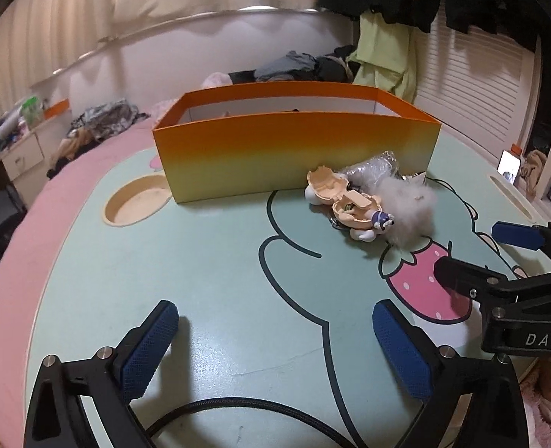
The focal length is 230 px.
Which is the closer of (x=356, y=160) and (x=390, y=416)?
(x=390, y=416)

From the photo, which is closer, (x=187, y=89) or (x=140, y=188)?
(x=140, y=188)

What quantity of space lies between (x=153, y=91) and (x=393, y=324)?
1499 mm

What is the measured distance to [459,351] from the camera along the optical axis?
0.277ft

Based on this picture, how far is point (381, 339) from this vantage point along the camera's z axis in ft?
0.305

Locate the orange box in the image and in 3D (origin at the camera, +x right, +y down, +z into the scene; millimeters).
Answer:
[295,147], at (14, -55, 163)

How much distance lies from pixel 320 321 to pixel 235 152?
4.77 inches

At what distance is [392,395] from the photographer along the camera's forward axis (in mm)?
76

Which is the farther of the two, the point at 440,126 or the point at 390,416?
the point at 440,126

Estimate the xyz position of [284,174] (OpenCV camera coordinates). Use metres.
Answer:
(0.007, -0.038, 0.180)

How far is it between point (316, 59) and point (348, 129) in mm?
1224

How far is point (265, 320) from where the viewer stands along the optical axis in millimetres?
111

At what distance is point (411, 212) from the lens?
13.0 centimetres

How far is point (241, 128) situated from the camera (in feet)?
0.476

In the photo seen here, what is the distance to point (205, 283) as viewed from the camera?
5.05 inches

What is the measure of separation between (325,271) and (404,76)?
43.19 inches

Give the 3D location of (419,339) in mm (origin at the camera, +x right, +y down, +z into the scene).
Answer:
(53, 42, 67)

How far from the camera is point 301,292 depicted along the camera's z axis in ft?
0.402
